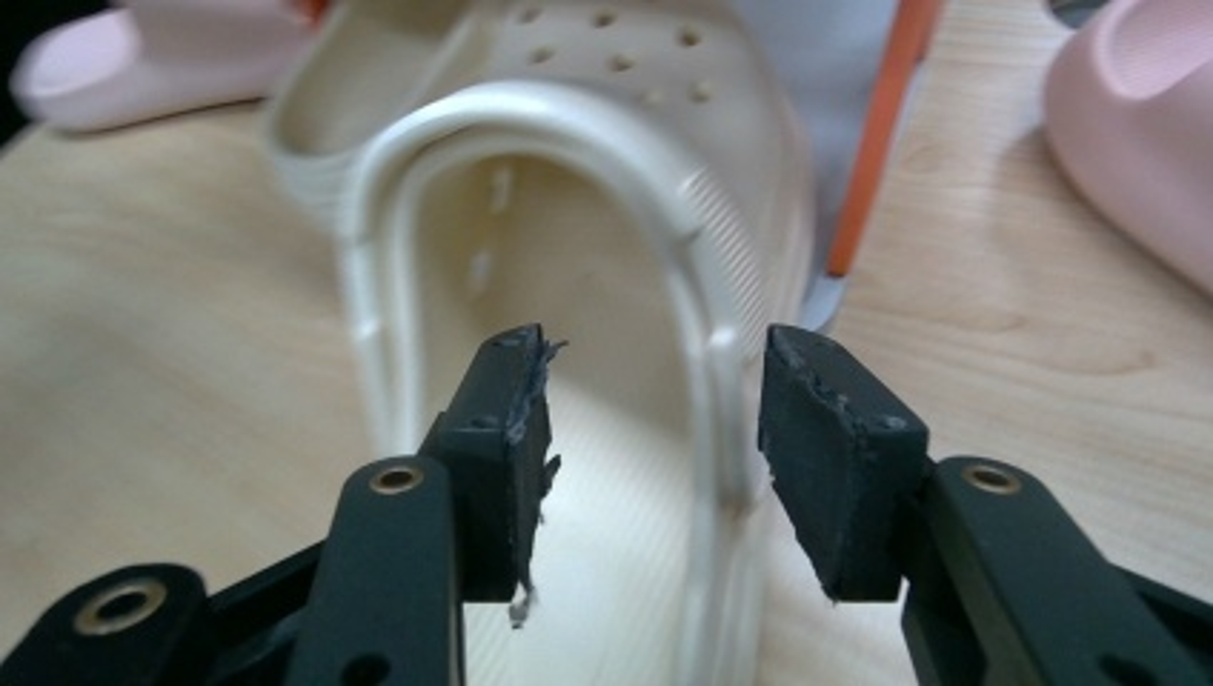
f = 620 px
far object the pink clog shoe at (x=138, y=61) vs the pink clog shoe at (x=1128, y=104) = pink clog shoe at (x=138, y=61)
